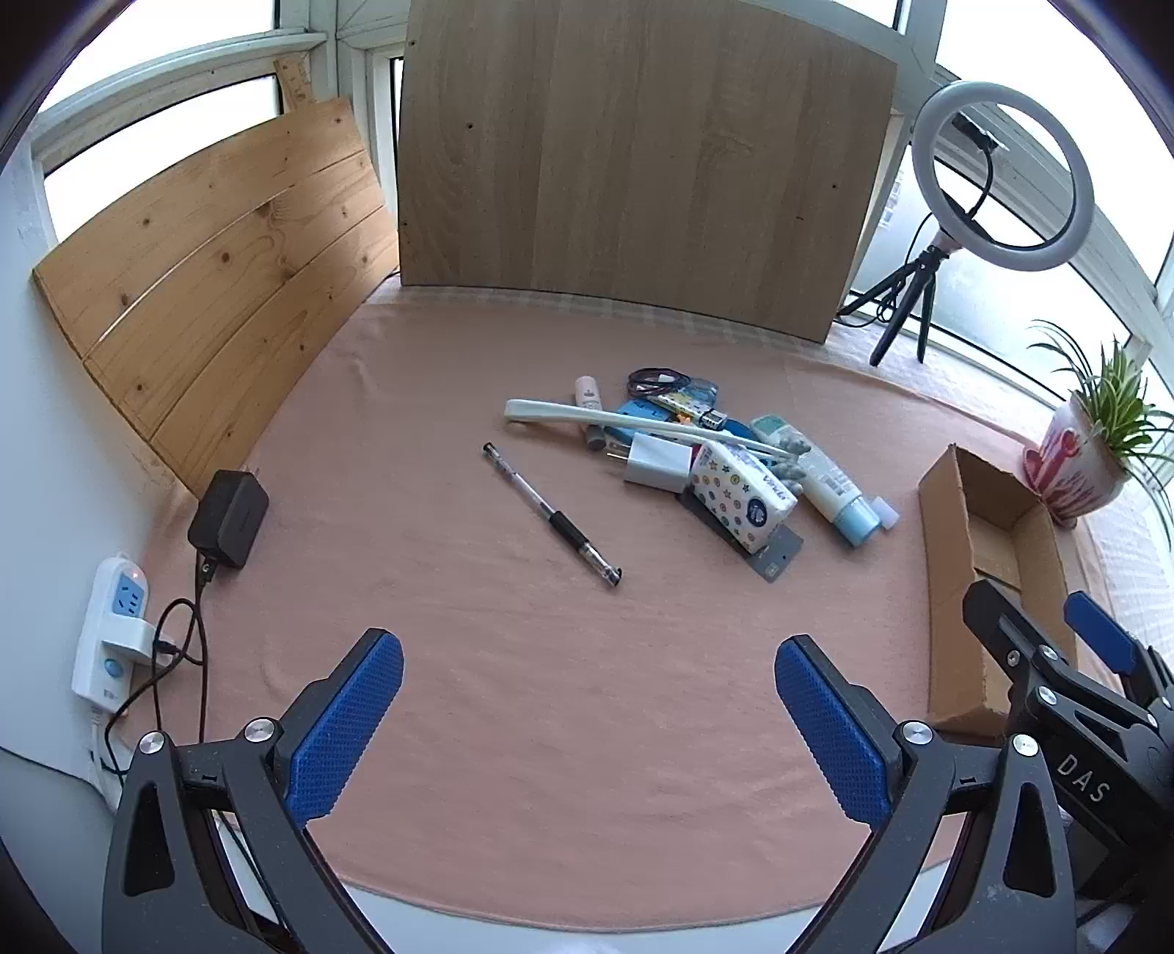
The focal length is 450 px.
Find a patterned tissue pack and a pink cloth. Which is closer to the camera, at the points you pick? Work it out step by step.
Patterned tissue pack: pixel (742, 496), depth: about 29.6 cm
Pink cloth: pixel (514, 661), depth: about 26.0 cm
Compare the depths: 26.0 < 29.6
Answer: pink cloth
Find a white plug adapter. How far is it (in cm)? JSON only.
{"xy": [657, 463], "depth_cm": 33.3}
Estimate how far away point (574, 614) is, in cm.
28.1
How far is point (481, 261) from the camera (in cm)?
49.1
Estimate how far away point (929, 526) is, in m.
0.335
